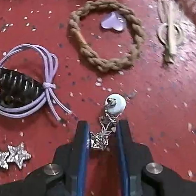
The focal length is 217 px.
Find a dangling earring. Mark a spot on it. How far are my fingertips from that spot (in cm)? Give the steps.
Where the fingertips would meet: at (102, 132), depth ≈ 12.9 cm
Dangling earring: at (107, 126), depth ≈ 13.3 cm
Forward = object depth - fingertip depth = 13.3 - 12.9 = 0.4 cm
Right of the fingertips ≈ 0.3 cm
Down from the fingertips ≈ -0.3 cm
Distance = sqrt(forward^2 + right^2 + down^2) = sqrt(0.4^2 + 0.3^2 + (-0.3)^2) = 0.6 cm
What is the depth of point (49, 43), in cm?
15.8
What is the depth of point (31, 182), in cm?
6.9
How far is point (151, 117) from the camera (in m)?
0.134
